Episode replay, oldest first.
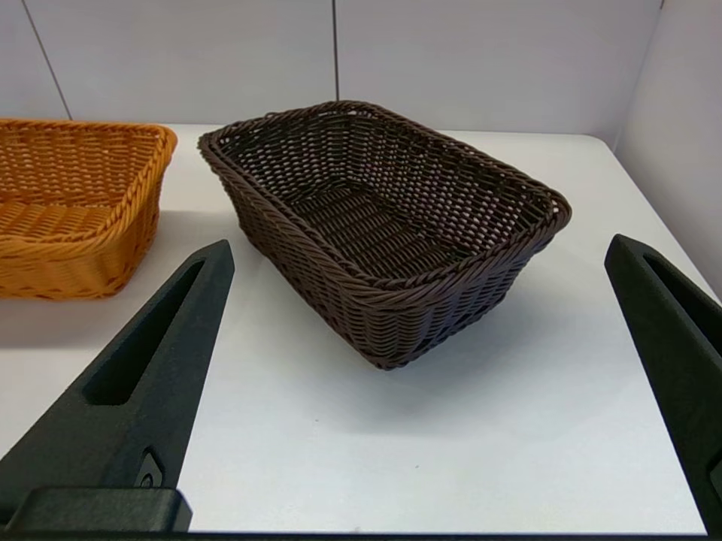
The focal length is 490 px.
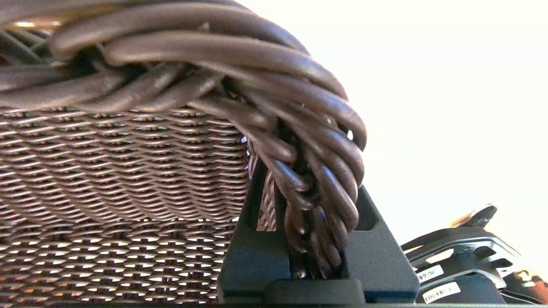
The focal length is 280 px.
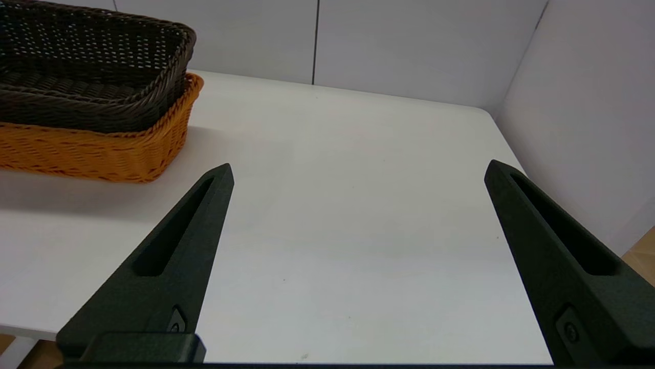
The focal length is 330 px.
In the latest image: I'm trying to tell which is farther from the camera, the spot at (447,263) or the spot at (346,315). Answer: The spot at (447,263)
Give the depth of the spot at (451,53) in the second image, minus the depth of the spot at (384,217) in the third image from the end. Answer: -269 mm
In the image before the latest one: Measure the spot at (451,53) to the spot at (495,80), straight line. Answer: 50 mm
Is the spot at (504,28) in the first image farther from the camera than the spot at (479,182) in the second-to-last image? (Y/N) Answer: Y
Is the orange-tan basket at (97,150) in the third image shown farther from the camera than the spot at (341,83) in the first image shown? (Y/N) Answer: N
